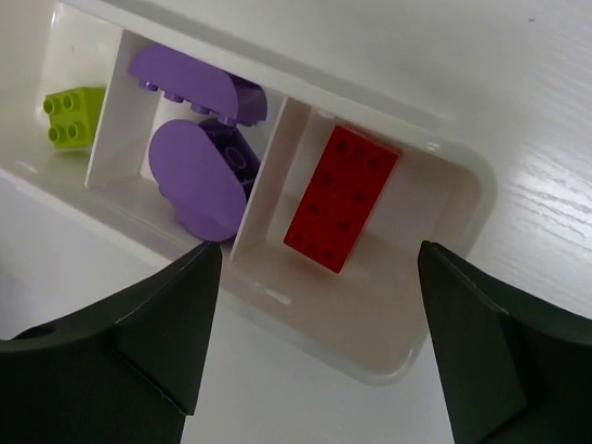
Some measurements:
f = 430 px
If the gripper slid straight sideways into the lime brick seen at (x=70, y=119), which side of the lime brick seen at (x=70, y=119), as the camera sees it, would take the hit, left or right?

right

Tearing strips off a print of this image starting at its bottom, which of the flat red brick seen at (x=341, y=195) or the lime brick seen at (x=70, y=119) is torn away first?

the flat red brick

Scanning the photo bottom row first and moving up, which gets encountered later, the lime brick seen at (x=70, y=119) or the flat red brick seen at (x=341, y=195)?

the lime brick

With the camera turned upside down around its lens axis, which side of the lime brick seen at (x=70, y=119) would the flat red brick seen at (x=341, y=195) be on, right or left?

left

